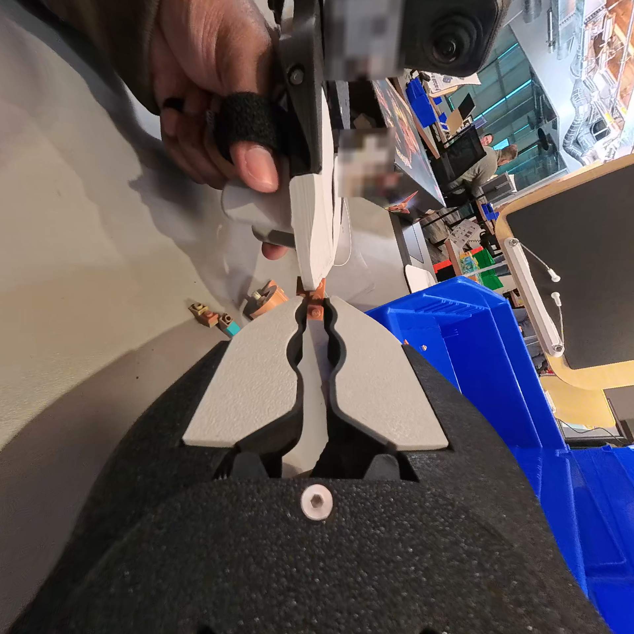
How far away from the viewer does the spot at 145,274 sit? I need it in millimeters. 158 millimeters.
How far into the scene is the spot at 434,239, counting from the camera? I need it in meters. 4.198 meters.
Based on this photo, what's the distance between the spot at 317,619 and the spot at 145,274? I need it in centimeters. 17.2 centimeters.
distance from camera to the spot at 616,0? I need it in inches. 146.6 inches.
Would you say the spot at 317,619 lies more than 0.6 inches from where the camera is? Yes.
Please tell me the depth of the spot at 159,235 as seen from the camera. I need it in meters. 0.171 meters.
